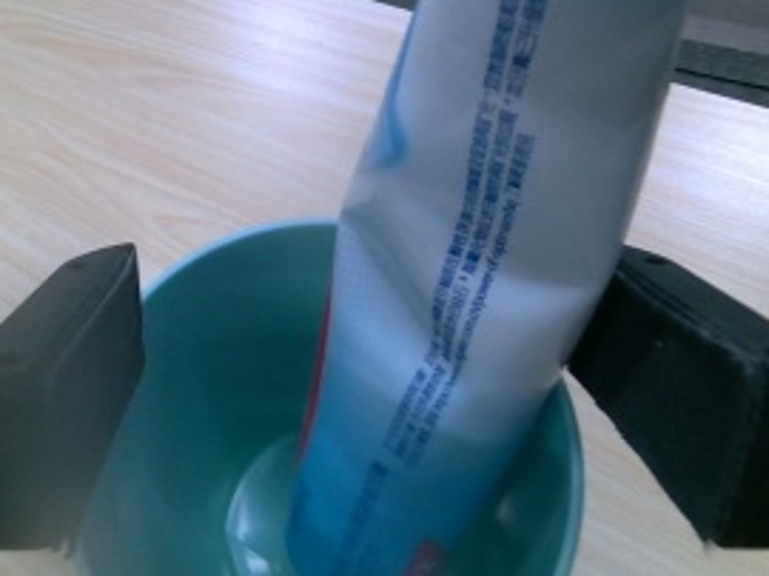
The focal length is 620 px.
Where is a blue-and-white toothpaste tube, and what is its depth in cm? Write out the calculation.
Pixel: (485, 218)
Edges: (352, 190), (609, 276)
Size in the image = √((609 − 352)² + (276 − 190)²) = 271 px
Real size ≈ 3.3 cm
Depth = focal length × real size / size in the image = 620 × 3.3 / 271 = 7.5 cm
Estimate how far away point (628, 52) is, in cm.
6.1
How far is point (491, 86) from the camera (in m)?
0.067
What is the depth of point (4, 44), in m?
0.358
